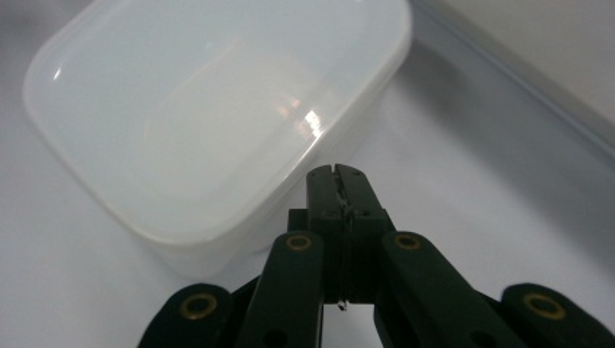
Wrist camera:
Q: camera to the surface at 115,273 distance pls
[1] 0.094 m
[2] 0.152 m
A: [2]
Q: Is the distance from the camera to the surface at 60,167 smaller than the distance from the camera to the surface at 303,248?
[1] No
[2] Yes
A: [1]
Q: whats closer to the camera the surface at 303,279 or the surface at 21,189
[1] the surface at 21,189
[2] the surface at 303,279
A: [2]
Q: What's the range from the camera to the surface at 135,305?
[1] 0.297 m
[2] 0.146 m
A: [2]
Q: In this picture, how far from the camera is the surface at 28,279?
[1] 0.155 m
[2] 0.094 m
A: [1]
